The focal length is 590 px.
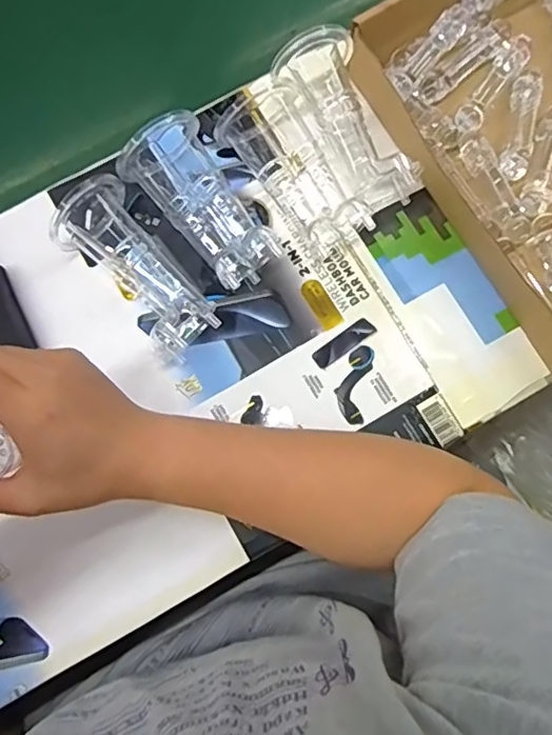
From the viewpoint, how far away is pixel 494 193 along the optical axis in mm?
471

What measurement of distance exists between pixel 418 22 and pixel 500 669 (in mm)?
467

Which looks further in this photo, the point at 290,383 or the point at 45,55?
the point at 45,55

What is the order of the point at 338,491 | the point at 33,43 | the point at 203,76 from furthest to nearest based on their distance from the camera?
1. the point at 203,76
2. the point at 33,43
3. the point at 338,491

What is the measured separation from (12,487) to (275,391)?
0.201 meters

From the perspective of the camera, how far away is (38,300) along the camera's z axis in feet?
1.556

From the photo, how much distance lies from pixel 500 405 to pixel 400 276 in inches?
4.86

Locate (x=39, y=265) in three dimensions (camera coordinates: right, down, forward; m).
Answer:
(-0.191, -0.082, 0.477)

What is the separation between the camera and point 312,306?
45.9 centimetres

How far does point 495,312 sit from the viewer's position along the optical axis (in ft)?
1.487

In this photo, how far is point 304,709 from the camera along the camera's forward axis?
0.924 ft

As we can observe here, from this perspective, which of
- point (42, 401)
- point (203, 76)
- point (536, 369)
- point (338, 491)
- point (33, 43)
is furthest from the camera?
point (203, 76)

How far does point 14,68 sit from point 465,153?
1.636 ft

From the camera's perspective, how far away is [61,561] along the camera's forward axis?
1.390 feet

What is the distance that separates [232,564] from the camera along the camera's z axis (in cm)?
42.1

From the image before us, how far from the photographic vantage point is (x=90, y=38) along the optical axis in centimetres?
64.6

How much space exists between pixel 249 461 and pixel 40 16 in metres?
0.546

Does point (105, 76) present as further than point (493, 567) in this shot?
Yes

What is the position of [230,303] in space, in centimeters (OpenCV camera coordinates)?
(-3.6, -5.0, 46.3)

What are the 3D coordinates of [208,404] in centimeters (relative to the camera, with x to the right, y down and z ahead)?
(-5.1, 2.8, 44.5)

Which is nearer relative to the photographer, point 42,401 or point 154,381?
point 42,401

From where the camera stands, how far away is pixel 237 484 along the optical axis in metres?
0.353

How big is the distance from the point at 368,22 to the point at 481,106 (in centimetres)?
11.1
